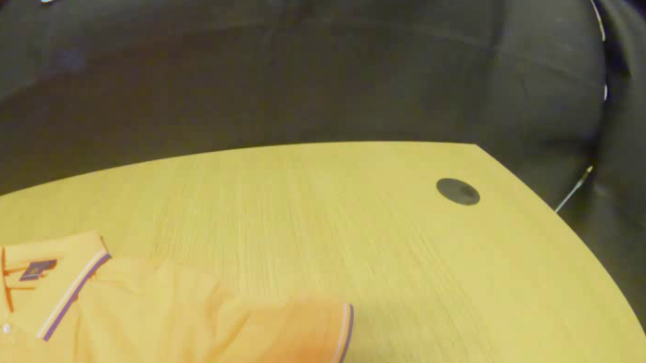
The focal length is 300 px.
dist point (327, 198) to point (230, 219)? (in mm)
A straight line from point (327, 198) to point (230, 219) would be 91 mm long.
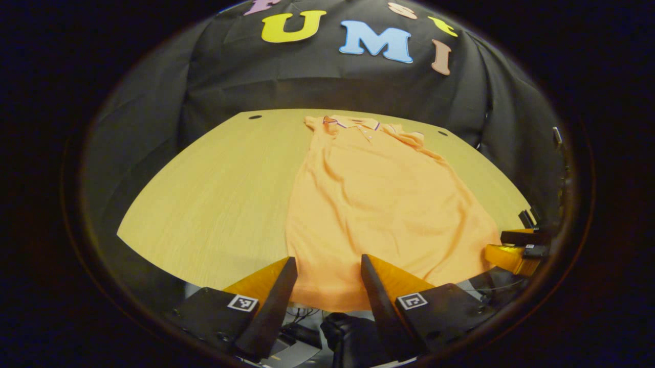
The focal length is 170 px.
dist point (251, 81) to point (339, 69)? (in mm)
A straight line from point (251, 81) to point (339, 69) would be 442 mm long.
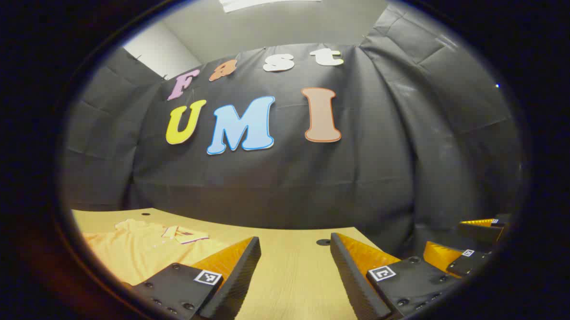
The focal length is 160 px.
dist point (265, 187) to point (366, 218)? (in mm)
A straight line from point (265, 187) to point (366, 218) would be 487 mm long.
